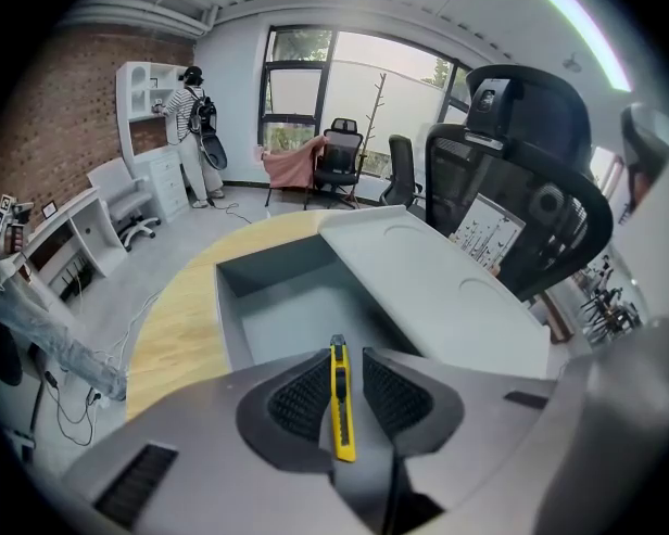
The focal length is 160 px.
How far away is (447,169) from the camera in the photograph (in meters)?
0.37

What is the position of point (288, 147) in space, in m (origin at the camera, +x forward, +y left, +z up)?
(2.293, 0.770, 1.970)

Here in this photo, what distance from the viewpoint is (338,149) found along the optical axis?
1.96 meters

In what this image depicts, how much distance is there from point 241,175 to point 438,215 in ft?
9.96

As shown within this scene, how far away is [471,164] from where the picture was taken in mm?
276

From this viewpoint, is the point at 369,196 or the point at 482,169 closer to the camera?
the point at 482,169

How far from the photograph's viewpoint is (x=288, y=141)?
7.337 ft

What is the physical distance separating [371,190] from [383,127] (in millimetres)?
994

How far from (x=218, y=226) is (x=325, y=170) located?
1.49 meters

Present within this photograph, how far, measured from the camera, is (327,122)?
1.97 m

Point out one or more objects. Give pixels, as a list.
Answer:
- yellow utility knife [338,410]
- open grey box [234,319]

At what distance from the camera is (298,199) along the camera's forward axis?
2.23 metres

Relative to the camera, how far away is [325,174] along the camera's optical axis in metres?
1.81

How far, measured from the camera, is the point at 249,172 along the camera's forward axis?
235.2cm

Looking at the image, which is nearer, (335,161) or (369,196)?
(335,161)

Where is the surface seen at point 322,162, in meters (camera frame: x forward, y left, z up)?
(2.035, 0.183, 1.453)

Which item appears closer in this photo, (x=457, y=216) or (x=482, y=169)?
(x=482, y=169)

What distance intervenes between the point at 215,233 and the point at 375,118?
259.2cm
